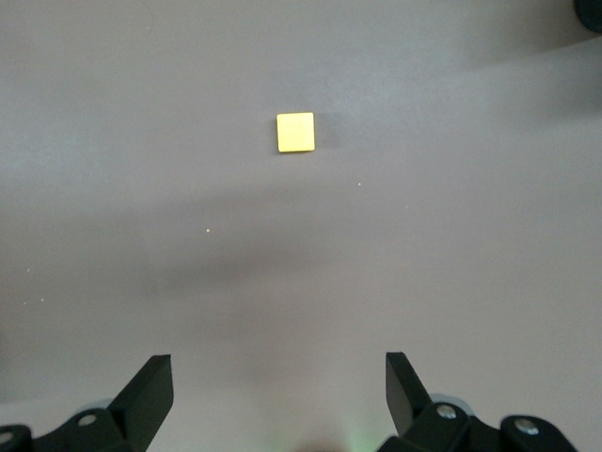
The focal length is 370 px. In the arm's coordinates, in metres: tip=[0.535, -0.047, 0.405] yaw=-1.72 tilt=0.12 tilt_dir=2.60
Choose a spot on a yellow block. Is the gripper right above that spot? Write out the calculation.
Yellow block: pixel (294, 131)
Going straight down, the gripper lands at: (305, 207)
Offset right in the picture ≈ -0.012 m
Offset up in the picture ≈ 0.112 m
Picture right, in the arm's axes = (cos(yaw), sin(yaw)) = (cos(-1.72), sin(-1.72)) = (-0.149, -0.989)
Picture up, in the arm's axes = (-sin(yaw), cos(yaw)) = (0.989, -0.149)
Move = offset right · picture right + offset up · picture up = -0.012 · (-0.149, -0.989) + 0.112 · (0.989, -0.149) = (0.113, -0.005) m
New position = tip + move = (0.535, -0.047) + (0.113, -0.005) = (0.648, -0.052) m
Length of the move = √(0.113² + (-0.005)²) = 0.113 m
Lined up (within 0.02 m)? 0.113 ≥ 0.02, so no
